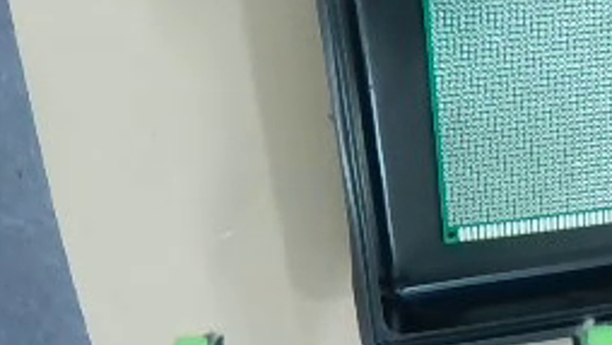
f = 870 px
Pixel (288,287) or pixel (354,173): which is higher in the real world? pixel (354,173)
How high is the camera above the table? about 29.4 cm
